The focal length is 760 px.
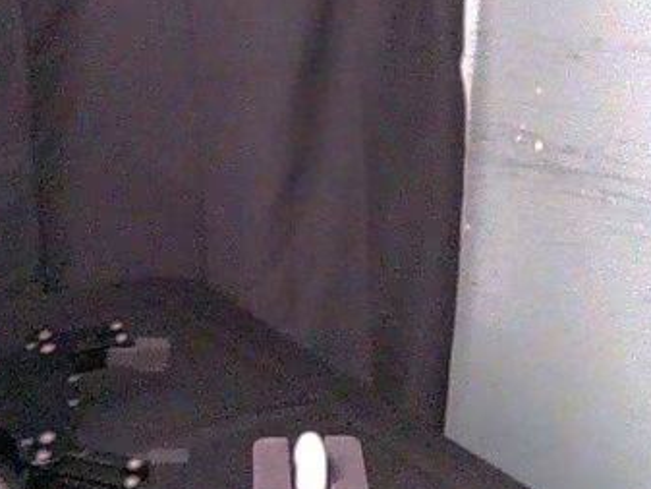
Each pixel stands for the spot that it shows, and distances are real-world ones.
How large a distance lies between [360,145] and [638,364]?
367 millimetres

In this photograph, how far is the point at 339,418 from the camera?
612 millimetres

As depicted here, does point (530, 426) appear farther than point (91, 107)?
Yes

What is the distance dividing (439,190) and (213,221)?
0.263 meters

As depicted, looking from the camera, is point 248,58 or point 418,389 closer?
point 248,58

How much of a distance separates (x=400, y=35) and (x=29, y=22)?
402 millimetres

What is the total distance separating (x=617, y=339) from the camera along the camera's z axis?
808mm

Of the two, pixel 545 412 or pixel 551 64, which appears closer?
pixel 551 64

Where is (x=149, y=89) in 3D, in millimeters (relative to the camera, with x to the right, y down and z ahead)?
(-189, -167, 797)

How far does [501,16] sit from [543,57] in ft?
0.235

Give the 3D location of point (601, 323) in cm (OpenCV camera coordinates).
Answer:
(28.1, 7.9, 81.8)

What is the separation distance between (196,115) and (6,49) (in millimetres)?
212

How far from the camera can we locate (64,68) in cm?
75.1

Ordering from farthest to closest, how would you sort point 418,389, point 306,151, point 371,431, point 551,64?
point 418,389
point 306,151
point 551,64
point 371,431

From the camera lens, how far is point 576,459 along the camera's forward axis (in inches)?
34.22

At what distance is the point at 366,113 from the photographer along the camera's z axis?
87.7cm

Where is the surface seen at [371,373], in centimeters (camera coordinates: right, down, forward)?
(5.5, 15.8, 96.7)

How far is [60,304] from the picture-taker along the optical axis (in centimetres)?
79.9

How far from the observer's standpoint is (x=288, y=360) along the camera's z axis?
704 millimetres

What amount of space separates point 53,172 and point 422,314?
17.94 inches

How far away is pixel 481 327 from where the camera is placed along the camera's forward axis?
94.2 centimetres

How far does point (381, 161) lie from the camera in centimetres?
89.6

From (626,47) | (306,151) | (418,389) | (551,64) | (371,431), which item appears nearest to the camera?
(371,431)
